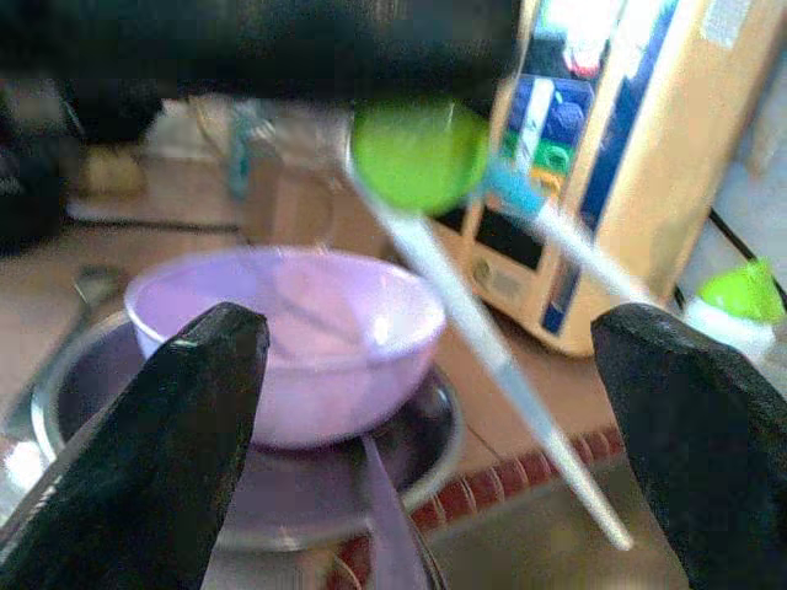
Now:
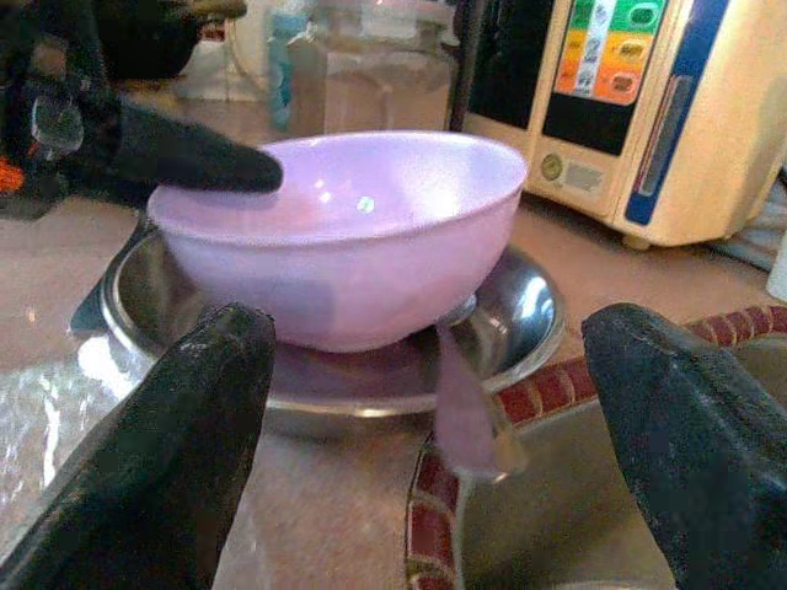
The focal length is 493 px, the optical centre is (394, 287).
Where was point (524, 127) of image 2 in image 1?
[459, 231]
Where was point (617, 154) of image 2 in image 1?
[535, 270]
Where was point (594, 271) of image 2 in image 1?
hidden
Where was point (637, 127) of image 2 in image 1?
[551, 250]
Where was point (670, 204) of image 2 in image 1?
[577, 321]
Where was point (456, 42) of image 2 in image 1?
hidden
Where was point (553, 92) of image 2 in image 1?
[486, 207]
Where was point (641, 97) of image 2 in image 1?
hidden
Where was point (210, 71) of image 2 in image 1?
[173, 132]
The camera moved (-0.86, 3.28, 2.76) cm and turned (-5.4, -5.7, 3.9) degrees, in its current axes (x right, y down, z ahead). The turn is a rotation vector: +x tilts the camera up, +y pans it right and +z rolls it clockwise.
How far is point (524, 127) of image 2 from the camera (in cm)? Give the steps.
Match in image 1: (459, 231)
Lens distortion: small
With the camera's turn undone = (459, 231) rotated by (5.4, 5.7, -3.9) degrees = (505, 176)
Parallax in y = 176 - 127 = 49 px
Pixels from centre = 176 - 287 = -111 px
Depth = (focal length × move down - pixels from centre × move ahead) / parallax = (493 × 3.28 - (-111) × 2.76) / 49 = (1617.04 - (-306.36)) / 49 = 1923.4 / 49 = 39.3 cm
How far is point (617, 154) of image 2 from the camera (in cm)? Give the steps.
Match in image 1: (535, 270)
Lens distortion: small
With the camera's turn undone = (535, 270) rotated by (5.4, 5.7, -3.9) degrees = (588, 210)
Parallax in y = 210 - 154 = 56 px
Pixels from centre = 210 - 287 = -77 px
Depth = (focal length × move down - pixels from centre × move ahead) / parallax = (493 × 3.28 - (-77) × 2.76) / 56 = (1617.04 - (-212.52)) / 56 = 1829.56 / 56 = 32.7 cm
